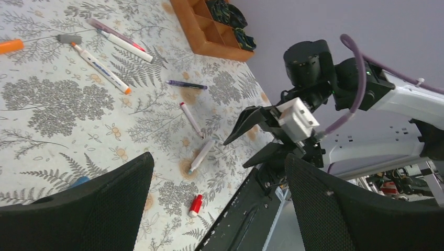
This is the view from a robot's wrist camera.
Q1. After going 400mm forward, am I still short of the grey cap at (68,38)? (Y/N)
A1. N

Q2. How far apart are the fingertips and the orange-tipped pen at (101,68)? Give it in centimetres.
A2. ~31.5cm

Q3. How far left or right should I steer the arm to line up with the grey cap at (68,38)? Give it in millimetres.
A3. left: 238mm

